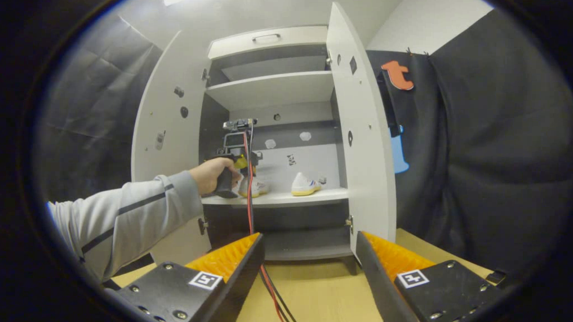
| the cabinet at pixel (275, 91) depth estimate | 0.675 meters. |
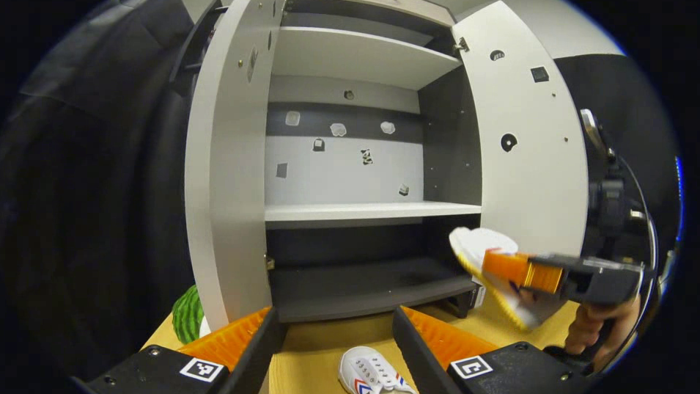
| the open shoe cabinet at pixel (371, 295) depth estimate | 0.410 meters. |
